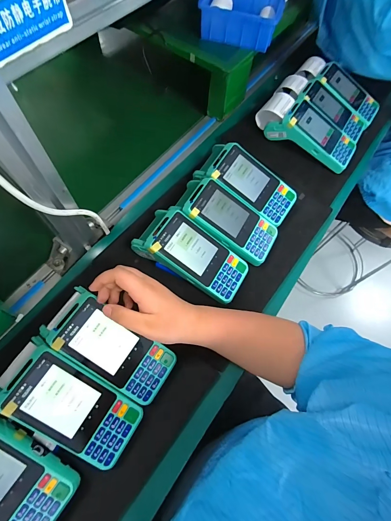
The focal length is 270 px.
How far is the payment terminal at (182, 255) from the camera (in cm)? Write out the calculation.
Opposite edges: (147, 226), (243, 281)
Actual size ≈ 16.5 cm
Size in pixels = √((243 - 147)² + (281 - 226)²) = 111 px
Distance from the camera = focal length · actual size / size in pixels = 270 · 16.5 / 111 = 40.1 cm
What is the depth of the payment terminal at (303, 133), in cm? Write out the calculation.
Opposite edges: (261, 108), (353, 154)
Actual size ≈ 20.4 cm
Size in pixels = √((353 - 261)² + (154 - 108)²) = 103 px
Distance from the camera = focal length · actual size / size in pixels = 270 · 20.4 / 103 = 53.5 cm
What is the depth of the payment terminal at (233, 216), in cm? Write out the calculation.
Opposite edges: (186, 188), (270, 250)
Actual size ≈ 16.8 cm
Size in pixels = √((270 - 186)² + (250 - 188)²) = 104 px
Distance from the camera = focal length · actual size / size in pixels = 270 · 16.8 / 104 = 43.6 cm
